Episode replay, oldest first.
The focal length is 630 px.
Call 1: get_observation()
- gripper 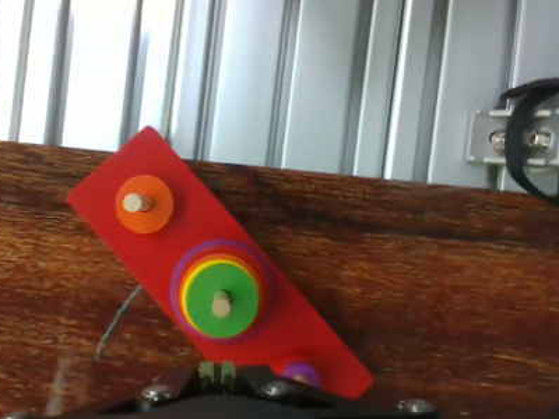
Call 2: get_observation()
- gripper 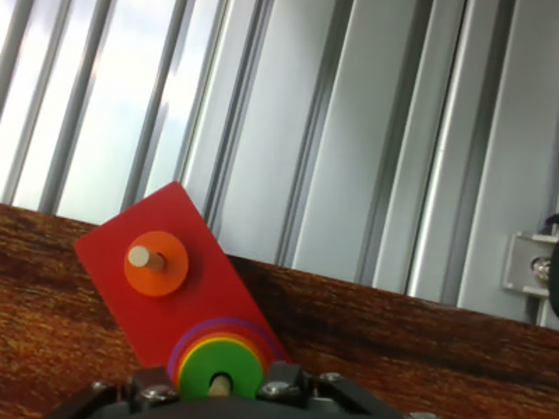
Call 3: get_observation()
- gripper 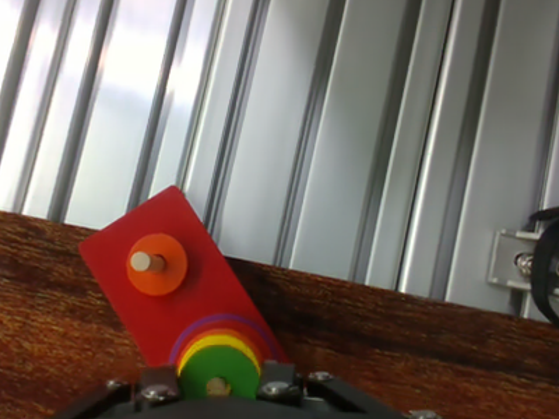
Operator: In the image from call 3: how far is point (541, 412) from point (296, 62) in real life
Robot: About 213 mm.
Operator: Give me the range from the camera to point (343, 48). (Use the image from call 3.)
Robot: About 337 mm.
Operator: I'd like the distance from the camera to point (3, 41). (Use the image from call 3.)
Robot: About 325 mm.
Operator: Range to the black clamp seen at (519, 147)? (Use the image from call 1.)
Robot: About 328 mm.
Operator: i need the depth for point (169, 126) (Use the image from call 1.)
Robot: About 337 mm.
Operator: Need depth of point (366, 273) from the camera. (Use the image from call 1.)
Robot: About 348 mm.
